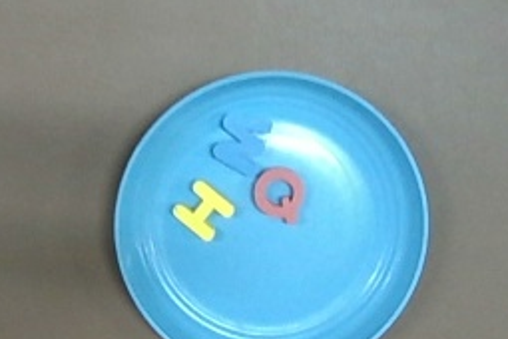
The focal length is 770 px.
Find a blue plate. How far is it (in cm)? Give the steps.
Location: (269, 220)
Edges: (116, 225), (427, 225)
Size in pixels = 427 - 116 = 311 px
True size ≈ 19.7 cm
Depth = focal length · true size / size in pixels = 770 · 19.7 / 311 = 48.8 cm
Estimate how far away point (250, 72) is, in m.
0.499
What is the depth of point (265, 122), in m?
0.496
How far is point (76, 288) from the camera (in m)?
0.514
